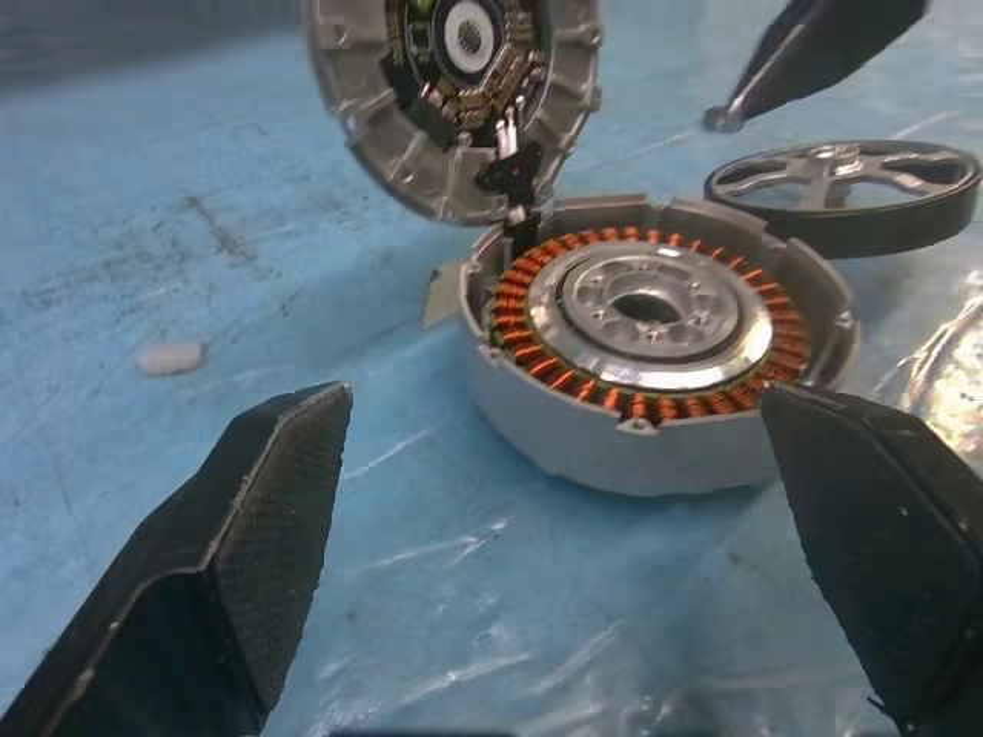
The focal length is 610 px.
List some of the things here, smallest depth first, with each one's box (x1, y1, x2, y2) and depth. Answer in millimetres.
round metal motor cover: [459, 195, 860, 497], 125 mm
gray motor housing: [303, 0, 604, 226], 126 mm
round metal motor cover: [303, 0, 604, 224], 147 mm
small white foam piece: [137, 342, 204, 378], 169 mm
black spoked wheel: [705, 141, 981, 258], 200 mm

